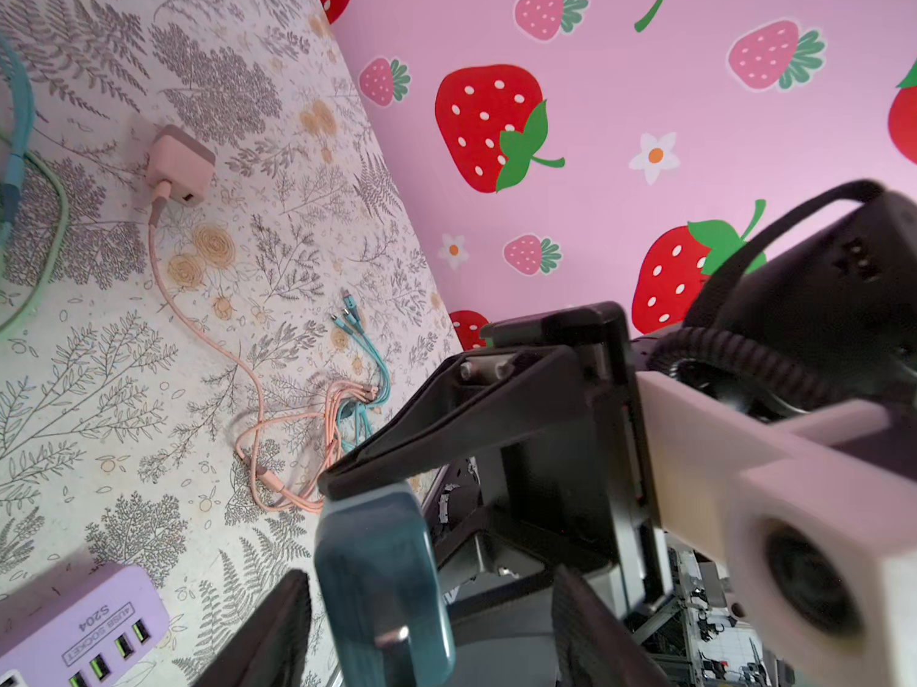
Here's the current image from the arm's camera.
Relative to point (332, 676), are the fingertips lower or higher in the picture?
higher
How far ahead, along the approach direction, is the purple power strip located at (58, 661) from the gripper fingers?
5.7 cm
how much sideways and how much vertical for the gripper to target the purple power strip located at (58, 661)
19.4 cm to the left; 13.9 cm down
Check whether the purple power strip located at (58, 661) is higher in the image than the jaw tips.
no
